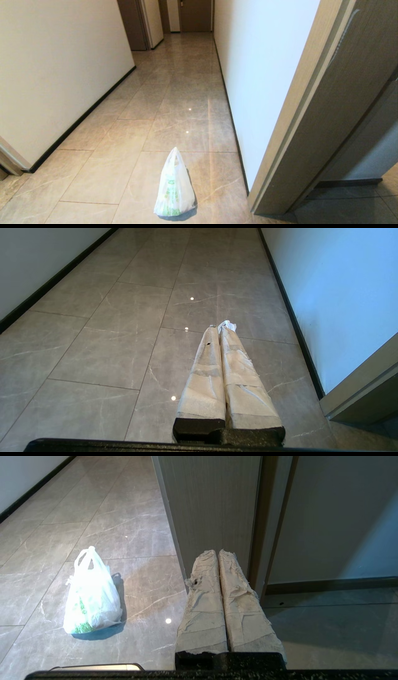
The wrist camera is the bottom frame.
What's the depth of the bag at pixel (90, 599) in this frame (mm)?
774 mm.
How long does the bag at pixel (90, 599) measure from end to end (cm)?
35 cm.
